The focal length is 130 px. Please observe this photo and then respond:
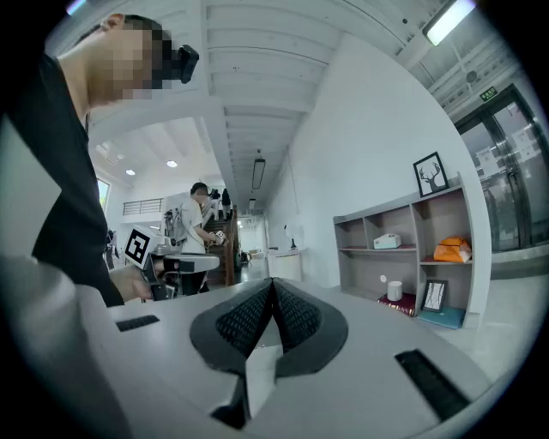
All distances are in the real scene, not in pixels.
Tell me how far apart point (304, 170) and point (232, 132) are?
1.32 m

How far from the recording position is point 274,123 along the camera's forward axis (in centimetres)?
175.4

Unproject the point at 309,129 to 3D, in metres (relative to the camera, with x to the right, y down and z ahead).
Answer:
(0.459, -1.179, 1.508)

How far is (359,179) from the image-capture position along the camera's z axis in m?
0.86

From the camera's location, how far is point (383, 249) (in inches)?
23.05

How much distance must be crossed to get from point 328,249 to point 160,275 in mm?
1411

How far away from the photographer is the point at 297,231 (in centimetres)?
200.0

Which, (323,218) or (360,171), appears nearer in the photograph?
(360,171)

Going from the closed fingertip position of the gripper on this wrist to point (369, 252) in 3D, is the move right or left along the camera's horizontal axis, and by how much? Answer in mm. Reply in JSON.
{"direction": "right", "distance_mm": 696}

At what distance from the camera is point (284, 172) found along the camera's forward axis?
8.880 ft

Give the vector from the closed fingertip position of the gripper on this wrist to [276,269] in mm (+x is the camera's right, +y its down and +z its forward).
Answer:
(28, 560, 1347)

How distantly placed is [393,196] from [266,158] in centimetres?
244.5

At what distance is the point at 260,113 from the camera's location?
5.071 ft

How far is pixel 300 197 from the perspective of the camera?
6.490 ft

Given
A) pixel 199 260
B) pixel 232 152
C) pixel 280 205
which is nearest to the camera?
pixel 199 260

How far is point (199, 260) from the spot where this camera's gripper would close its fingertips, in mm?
171

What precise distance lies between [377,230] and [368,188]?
30.1cm

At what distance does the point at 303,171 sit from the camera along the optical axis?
1.82 m

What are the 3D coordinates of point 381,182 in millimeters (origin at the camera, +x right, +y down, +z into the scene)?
(688, -227, 686)

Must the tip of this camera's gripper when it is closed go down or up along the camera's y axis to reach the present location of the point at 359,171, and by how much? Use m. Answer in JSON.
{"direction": "up", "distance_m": 0.398}

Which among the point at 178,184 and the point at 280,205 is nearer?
the point at 280,205

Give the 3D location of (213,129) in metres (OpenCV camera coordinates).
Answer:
(-0.854, -1.213, 1.502)

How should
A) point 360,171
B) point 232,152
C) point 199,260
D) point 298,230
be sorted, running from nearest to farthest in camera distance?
point 199,260, point 360,171, point 298,230, point 232,152

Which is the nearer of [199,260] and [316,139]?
[199,260]

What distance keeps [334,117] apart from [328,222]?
1063 mm

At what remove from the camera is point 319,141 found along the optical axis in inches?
52.54

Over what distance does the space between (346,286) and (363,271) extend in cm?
19.8
